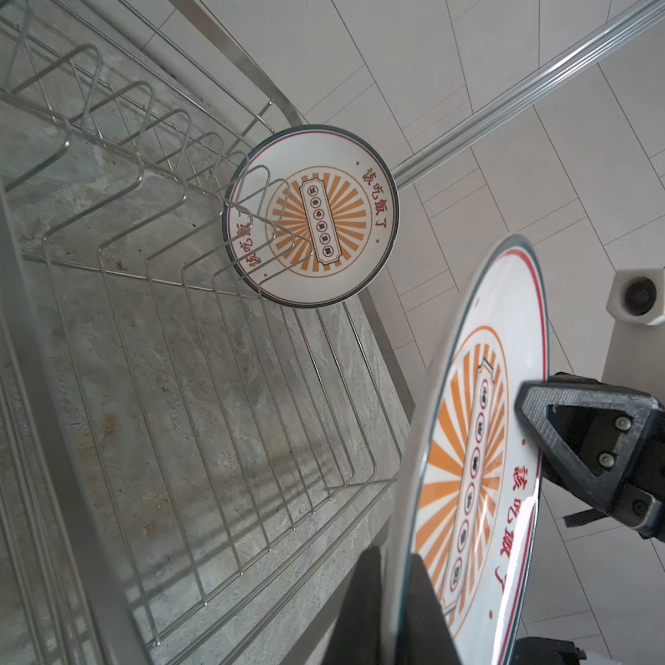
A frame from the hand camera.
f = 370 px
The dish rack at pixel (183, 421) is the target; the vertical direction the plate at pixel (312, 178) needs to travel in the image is down.
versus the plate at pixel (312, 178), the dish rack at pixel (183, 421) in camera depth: closer
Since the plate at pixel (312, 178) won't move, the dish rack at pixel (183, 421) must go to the right in the image to meet it.
